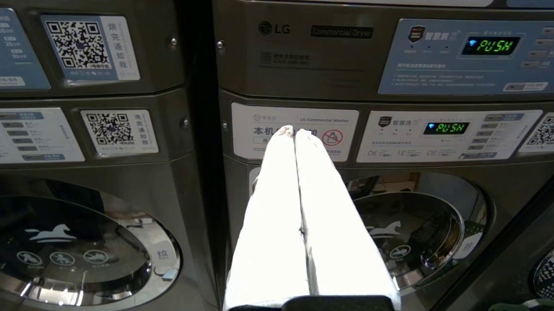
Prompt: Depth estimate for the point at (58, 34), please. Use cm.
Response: 37.9

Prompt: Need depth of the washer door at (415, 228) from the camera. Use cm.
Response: 72.6

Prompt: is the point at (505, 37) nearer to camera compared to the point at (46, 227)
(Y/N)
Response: Y

